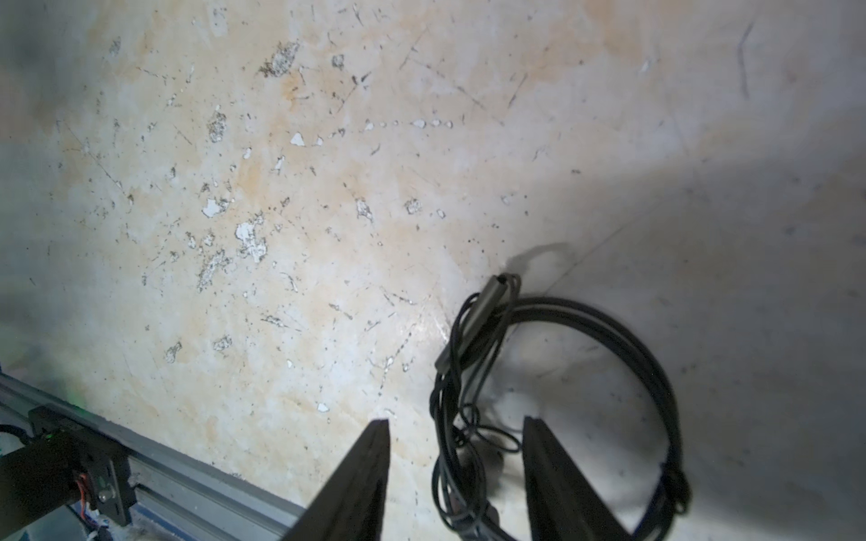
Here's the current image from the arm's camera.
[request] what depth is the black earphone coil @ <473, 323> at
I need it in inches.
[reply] Roughly 4.1 inches.
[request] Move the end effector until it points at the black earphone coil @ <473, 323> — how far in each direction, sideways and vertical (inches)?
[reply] Right: 0.3 inches, up: 1.0 inches.
